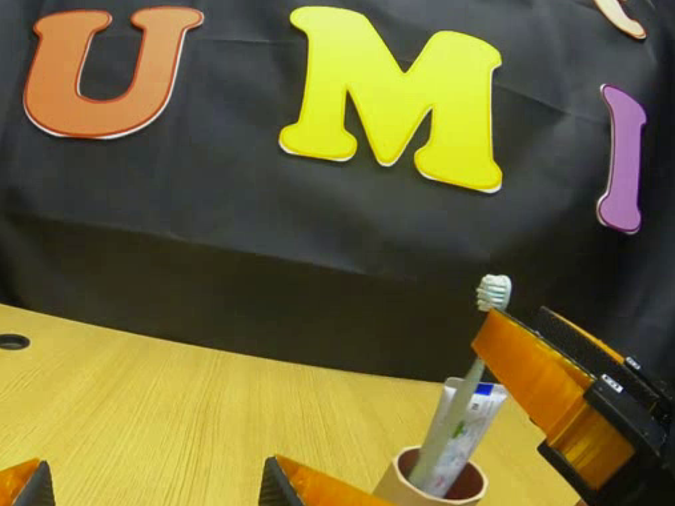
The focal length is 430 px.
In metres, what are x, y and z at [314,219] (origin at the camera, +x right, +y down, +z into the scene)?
(-0.031, -0.055, 0.621)

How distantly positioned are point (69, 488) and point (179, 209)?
44.4cm

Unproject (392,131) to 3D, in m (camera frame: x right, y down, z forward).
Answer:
(0.094, -0.205, 0.626)

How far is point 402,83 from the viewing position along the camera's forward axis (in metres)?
0.62

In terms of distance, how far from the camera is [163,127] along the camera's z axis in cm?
55.6

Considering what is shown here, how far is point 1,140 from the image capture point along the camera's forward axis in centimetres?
48.4

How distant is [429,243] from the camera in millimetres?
661

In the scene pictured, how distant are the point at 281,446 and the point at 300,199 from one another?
0.38m

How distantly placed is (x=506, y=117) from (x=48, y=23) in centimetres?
77.1

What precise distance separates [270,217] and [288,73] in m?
0.25

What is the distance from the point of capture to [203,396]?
472 mm

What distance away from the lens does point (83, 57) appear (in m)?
0.52

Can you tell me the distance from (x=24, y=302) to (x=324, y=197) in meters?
0.51

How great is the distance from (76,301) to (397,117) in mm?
593

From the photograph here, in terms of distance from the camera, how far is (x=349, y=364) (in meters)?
0.67

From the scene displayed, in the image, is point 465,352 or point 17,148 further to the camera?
point 465,352

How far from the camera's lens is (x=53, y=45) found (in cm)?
49.9

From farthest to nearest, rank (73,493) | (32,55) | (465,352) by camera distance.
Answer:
(465,352), (32,55), (73,493)

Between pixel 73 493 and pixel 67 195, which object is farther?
pixel 67 195

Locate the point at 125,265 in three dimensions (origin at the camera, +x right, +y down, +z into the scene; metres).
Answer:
(-0.307, 0.018, 0.565)

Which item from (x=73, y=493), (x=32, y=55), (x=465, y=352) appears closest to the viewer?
(x=73, y=493)

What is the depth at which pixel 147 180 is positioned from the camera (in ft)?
1.83
